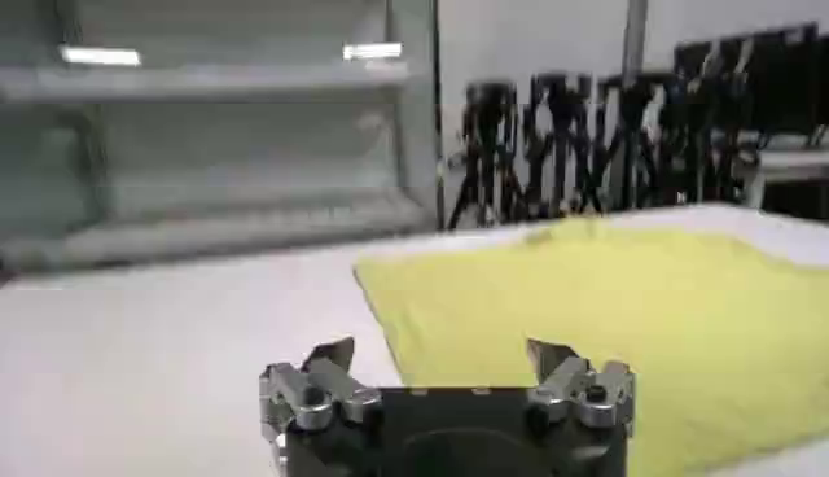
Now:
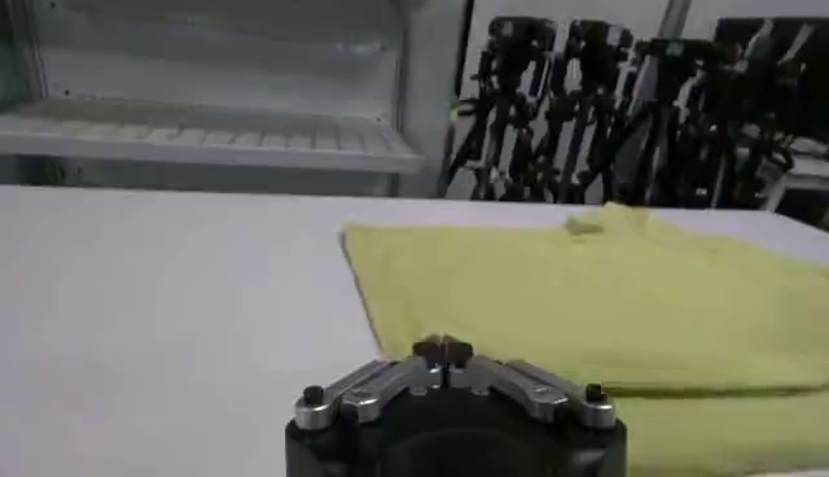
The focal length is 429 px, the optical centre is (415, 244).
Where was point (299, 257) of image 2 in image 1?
[325, 285]
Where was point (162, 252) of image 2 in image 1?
[233, 294]
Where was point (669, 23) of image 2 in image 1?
[629, 55]
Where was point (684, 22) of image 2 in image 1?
[643, 53]
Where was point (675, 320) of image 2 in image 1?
[595, 286]
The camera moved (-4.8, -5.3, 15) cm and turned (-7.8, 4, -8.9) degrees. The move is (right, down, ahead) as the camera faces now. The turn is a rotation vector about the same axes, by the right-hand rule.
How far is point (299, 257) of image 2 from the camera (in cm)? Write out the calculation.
Match in image 1: (325, 285)
Lens distortion: small
Without the rotation = (325, 285) rotated by (7.8, -4, 8.9) degrees = (293, 210)
Disparity in y = 210 - 257 = -47 px
Pixels from centre = 210 - 244 = -34 px
Depth = (focal length · move down - pixels from centre · move ahead) / disparity = (429 · (-5.3) - (-34) · 15) / (-47) = (-2273.7 - (-510)) / (-47) = -1763.7 / (-47) = 37.5 cm
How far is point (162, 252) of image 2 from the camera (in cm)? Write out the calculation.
Match in image 1: (233, 294)
Lens distortion: small
Without the rotation = (233, 294) rotated by (7.8, -4, 8.9) degrees = (196, 204)
Disparity in y = 204 - 252 = -48 px
Pixels from centre = 204 - 244 = -40 px
Depth = (focal length · move down - pixels from centre · move ahead) / disparity = (429 · (-5.3) - (-40) · 15) / (-48) = (-2273.7 - (-600)) / (-48) = -1673.7 / (-48) = 34.9 cm
